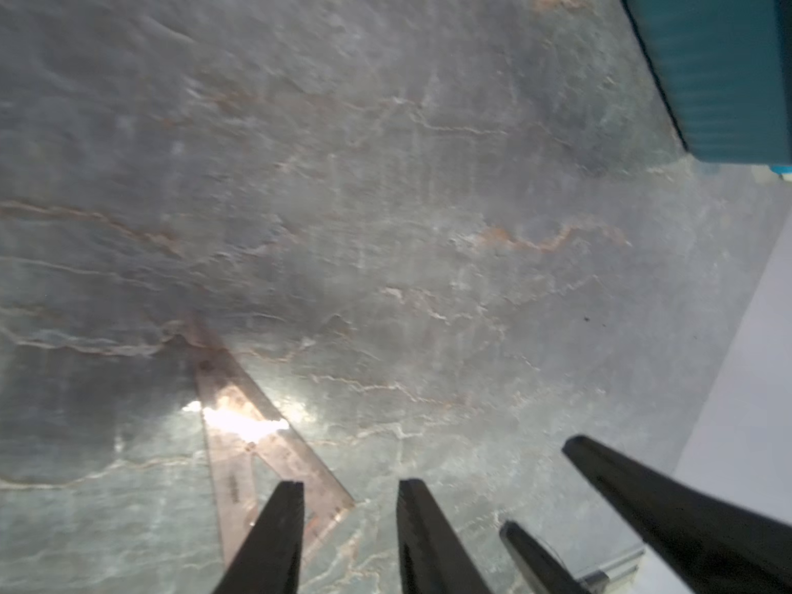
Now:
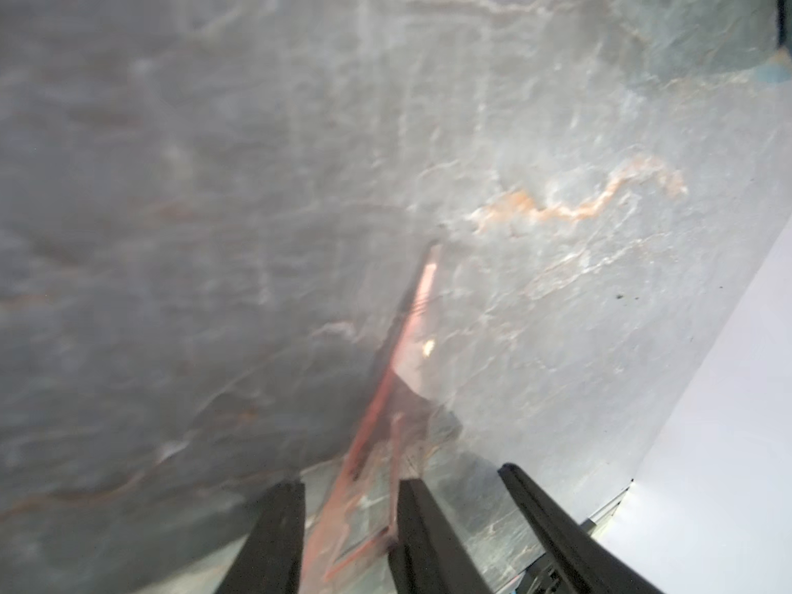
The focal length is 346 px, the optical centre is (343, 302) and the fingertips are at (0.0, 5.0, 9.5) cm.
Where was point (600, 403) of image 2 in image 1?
[587, 420]
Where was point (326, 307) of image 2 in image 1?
[388, 278]
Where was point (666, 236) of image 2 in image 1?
[620, 277]
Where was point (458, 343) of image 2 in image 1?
[463, 323]
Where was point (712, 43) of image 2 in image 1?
[624, 148]
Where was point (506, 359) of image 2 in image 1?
[497, 346]
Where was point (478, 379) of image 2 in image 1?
[478, 357]
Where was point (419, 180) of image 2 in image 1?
[439, 214]
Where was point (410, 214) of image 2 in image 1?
[434, 232]
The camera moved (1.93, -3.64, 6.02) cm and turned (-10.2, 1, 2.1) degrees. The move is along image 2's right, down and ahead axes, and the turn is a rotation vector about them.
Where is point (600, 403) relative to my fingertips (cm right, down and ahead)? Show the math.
Match in image 1: (587, 420)
Lens distortion: small
Corrected for the turn = (587, 420) rotated by (10.2, -1, -2.1) degrees = (571, 345)
Shift in y = 345 − 403 = -58 px
Pixels from centre = 345 − 302 = 43 px
Depth = (focal length × move down − pixels from centre × move ahead) ÷ shift = (346 × (-3.64) − 43 × 6.02) ÷ (-58) = (-1259.44 − 258.86) ÷ (-58) = -1518.3 ÷ (-58) = 26.2 cm
Right of the camera ≈ 19.5 cm
Down from the camera ≈ 7.2 cm
From the fingertips = (right, down, depth) − fingertips = (19.5, 7.2, 26.2) − (0.0, 5.0, 9.5) = (19.5, 2.2, 16.7) cm
Between the fingers? no
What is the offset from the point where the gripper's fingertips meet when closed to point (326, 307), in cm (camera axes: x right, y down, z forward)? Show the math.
Match in image 1: (388, 278)
Lens distortion: small
Corrected for the turn = (388, 278) rotated by (10.2, -1, -2.1) degrees = (381, 213)
Shift in y = 213 − 307 = -94 px
Pixels from centre = 213 − 302 = -89 px
Depth = (focal length × move down − pixels from centre × move ahead) ÷ shift = (346 × (-3.64) − (-89) × 6.02) ÷ (-94) = (-1259.44 − (-535.78)) ÷ (-94) = -723.66 ÷ (-94) = 7.7 cm
Right of the camera = (x − centre x) × depth ÷ focal length = (326 − 343) × 7.7 ÷ 346 = -0.4 cm
Down from the camera = (y − centre y) × depth ÷ focal length = (307 − 302) × 7.7 ÷ 346 = 0.1 cm
From the fingertips = (right, down, depth) − fingertips = (-0.4, 0.1, 7.7) − (0.0, 5.0, 9.5) = (-0.4, -4.9, -1.8) cm
Between the fingers? no
